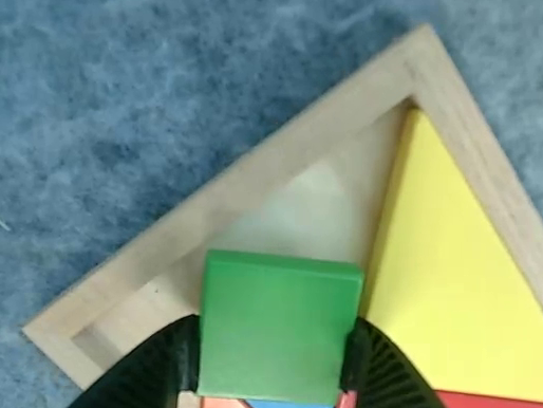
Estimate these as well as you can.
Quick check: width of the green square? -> It measures about 0.034 meters.
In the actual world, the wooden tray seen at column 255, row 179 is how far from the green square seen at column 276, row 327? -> ~0.034 meters
